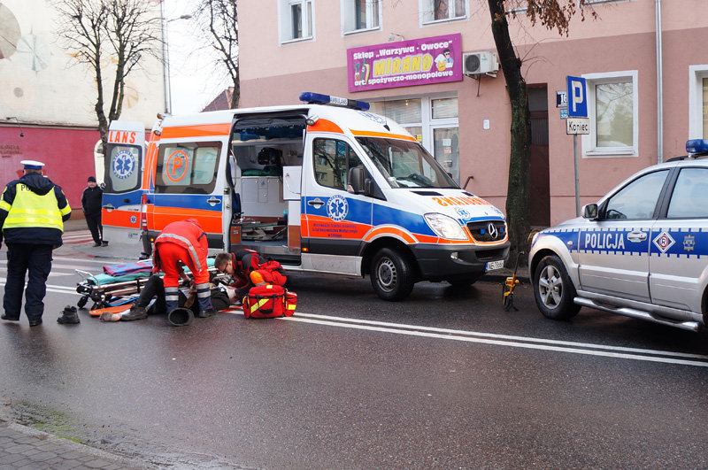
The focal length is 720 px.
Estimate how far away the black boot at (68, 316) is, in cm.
852.3
